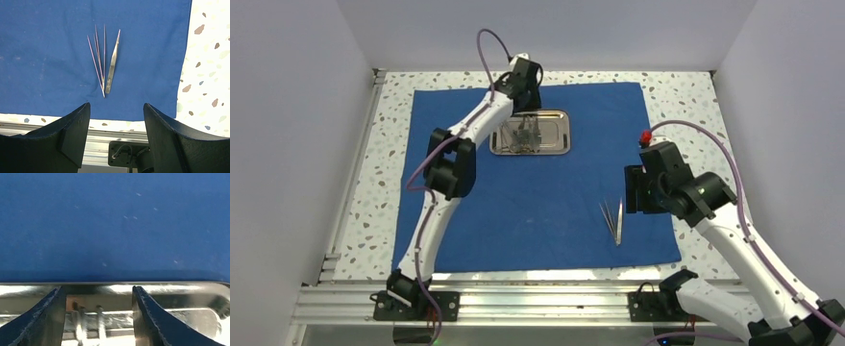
- How much distance separates the camera from the tray located at (222,303)?
A: 83.7 centimetres
B: 19.6 centimetres
C: 51.6 centimetres
D: 31.8 centimetres
- B
- depth of the point at (146,339)
A: 12.9 centimetres
B: 6.5 centimetres
C: 18.1 centimetres
D: 9.2 centimetres
- D
- Compute the depth of the point at (79,292) in camera coordinates.
A: 34.7 centimetres
B: 17.3 centimetres
- B
- I'm wondering how far the tray located at (222,303) is from the point at (85,281).
A: 6.4 centimetres
B: 9.9 centimetres
- B
